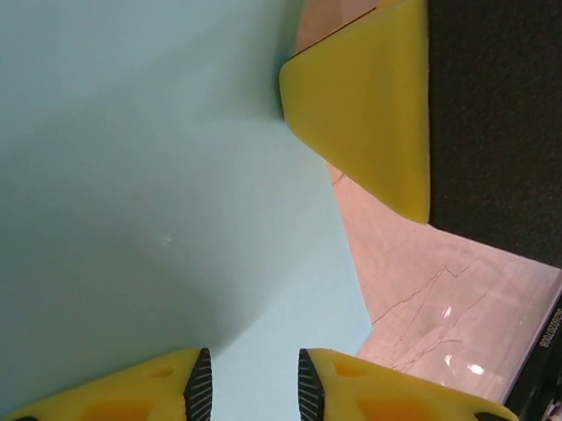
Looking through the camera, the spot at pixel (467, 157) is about 6.4 cm away.
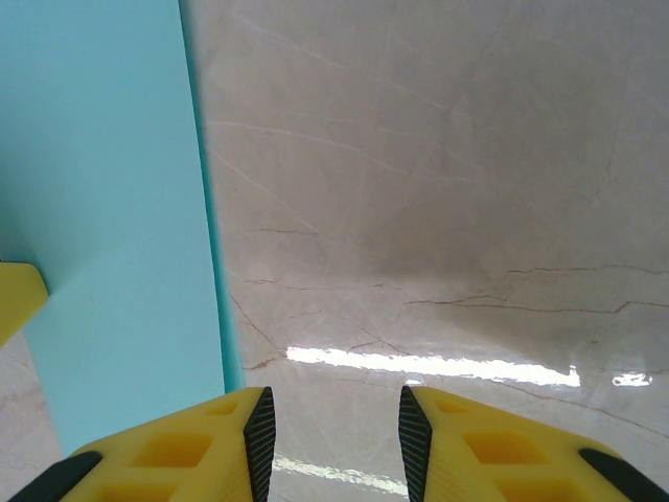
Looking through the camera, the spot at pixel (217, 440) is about 6.7 cm away.
